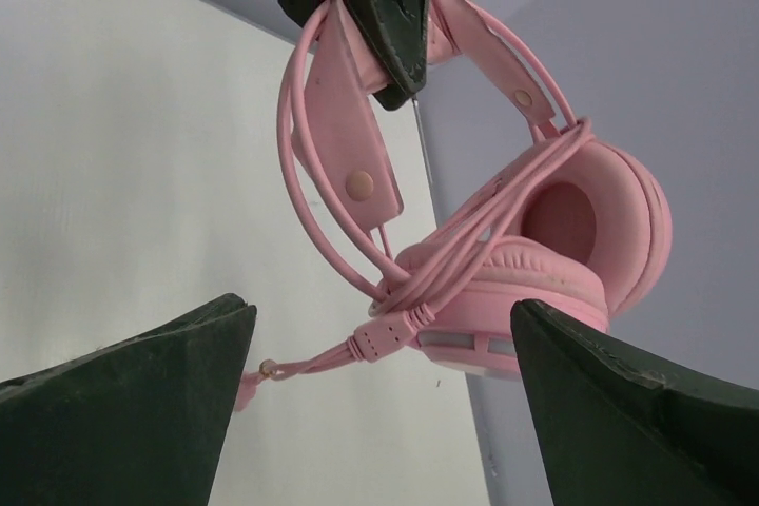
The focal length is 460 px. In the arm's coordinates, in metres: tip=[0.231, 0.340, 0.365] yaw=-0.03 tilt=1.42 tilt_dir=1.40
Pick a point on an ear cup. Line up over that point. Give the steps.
Ear cup: pixel (526, 271)
Going straight down, the gripper lands at: (95, 415)
Error right in the image ≈ 0.057 m
Error up in the image ≈ 0.024 m
Image right, in the arm's axes = (cos(yaw), sin(yaw)) = (cos(-0.03), sin(-0.03)) = (1.000, -0.030)
Image up, in the arm's axes = (-sin(yaw), cos(yaw)) = (0.030, 1.000)
Move = error right × image right + error up × image up = 0.057 × (1.000, -0.030) + 0.024 × (0.030, 1.000) = (0.058, 0.022) m
Target = tip + move = (0.231, 0.340) + (0.058, 0.022) = (0.289, 0.362) m
Length of the move = √(0.058² + 0.022²) = 0.062 m
Lined up to begin with (within 0.02 m)? 0.062 ≥ 0.02, so no
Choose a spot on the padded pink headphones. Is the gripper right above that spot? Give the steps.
Padded pink headphones: pixel (557, 237)
Going straight down, the gripper lands at: (95, 415)
Error right in the image ≈ 0.114 m
Error up in the image ≈ 0.065 m
Image right, in the arm's axes = (cos(yaw), sin(yaw)) = (cos(-0.03), sin(-0.03)) = (1.000, -0.030)
Image up, in the arm's axes = (-sin(yaw), cos(yaw)) = (0.030, 1.000)
Move = error right × image right + error up × image up = 0.114 × (1.000, -0.030) + 0.065 × (0.030, 1.000) = (0.116, 0.062) m
Target = tip + move = (0.231, 0.340) + (0.116, 0.062) = (0.347, 0.402) m
Length of the move = √(0.116² + 0.062²) = 0.132 m
Lined up (within 0.02 m)? 0.132 ≥ 0.02, so no
